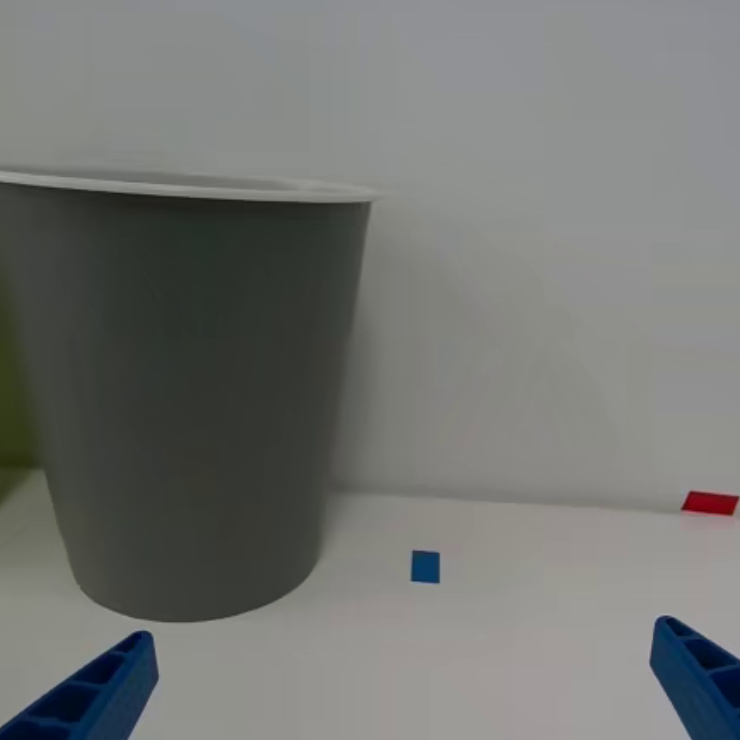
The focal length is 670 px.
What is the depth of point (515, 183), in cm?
44.4
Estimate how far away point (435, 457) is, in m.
0.54
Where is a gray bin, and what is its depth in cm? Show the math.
Position in the image: (185, 415)
Edges: (29, 393), (339, 406)
Apparent size = sqrt((339 - 29)^2 + (406 - 393)^2) = 310 px
Physical size ≈ 15.9 cm
Distance = focal length * physical size / apparent size = 670 * 15.9 / 310 = 34.4 cm
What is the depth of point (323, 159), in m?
0.43
